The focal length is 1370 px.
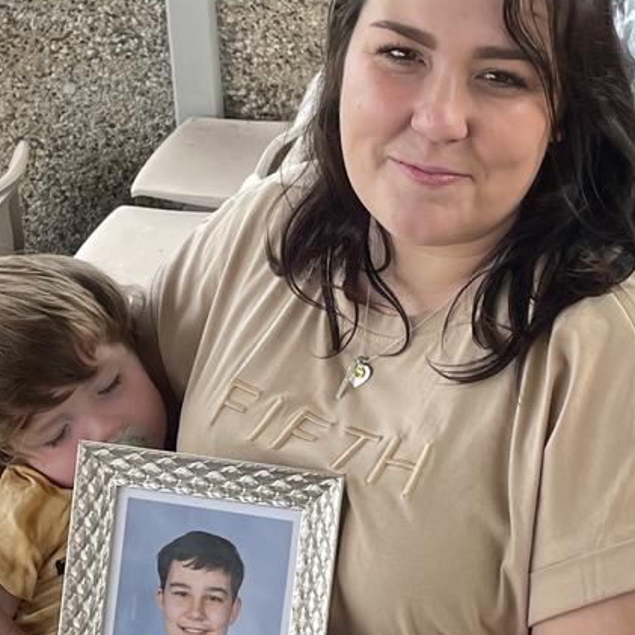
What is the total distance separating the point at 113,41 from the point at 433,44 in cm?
273

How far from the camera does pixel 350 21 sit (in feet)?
4.61

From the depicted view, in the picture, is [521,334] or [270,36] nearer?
[521,334]

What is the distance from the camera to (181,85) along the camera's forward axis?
391cm

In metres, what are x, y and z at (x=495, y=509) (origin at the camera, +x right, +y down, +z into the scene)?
(0.17, 0.18, 1.27)

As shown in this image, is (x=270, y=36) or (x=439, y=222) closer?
(x=439, y=222)

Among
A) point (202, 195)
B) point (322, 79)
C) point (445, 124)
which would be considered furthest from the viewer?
point (202, 195)

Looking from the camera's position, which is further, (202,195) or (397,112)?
(202,195)

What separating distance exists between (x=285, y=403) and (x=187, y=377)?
273 mm

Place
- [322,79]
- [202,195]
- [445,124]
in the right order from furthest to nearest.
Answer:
[202,195], [322,79], [445,124]

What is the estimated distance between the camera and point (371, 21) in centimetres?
133

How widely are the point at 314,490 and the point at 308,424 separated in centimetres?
9

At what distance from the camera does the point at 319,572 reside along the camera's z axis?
4.44 ft

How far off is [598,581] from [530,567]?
77mm

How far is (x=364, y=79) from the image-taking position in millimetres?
1347

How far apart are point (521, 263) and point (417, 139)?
0.53 feet

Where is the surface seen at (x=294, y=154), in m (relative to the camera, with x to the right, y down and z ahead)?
(-0.03, -0.21, 1.78)

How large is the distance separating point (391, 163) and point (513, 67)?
0.16m

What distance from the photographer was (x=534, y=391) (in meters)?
1.28

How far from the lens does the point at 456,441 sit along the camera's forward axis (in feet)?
4.28

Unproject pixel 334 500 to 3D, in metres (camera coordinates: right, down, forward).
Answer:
(0.02, 0.18, 1.34)

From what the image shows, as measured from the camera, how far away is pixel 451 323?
1382 millimetres

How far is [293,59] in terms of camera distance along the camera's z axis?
12.6 ft
